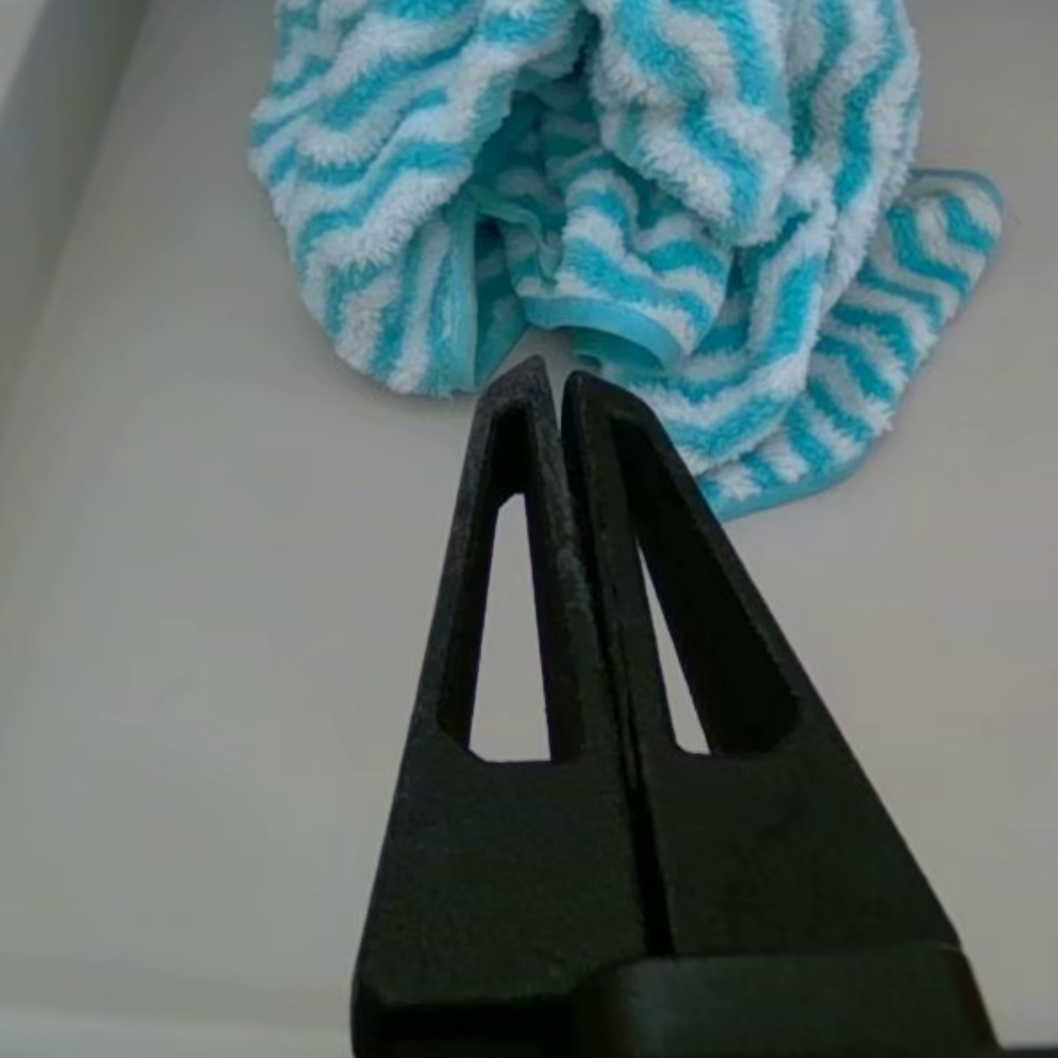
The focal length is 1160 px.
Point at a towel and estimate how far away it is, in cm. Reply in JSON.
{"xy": [540, 13], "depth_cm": 26.6}
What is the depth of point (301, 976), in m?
0.259
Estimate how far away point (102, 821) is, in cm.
27.5
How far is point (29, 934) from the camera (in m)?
0.261
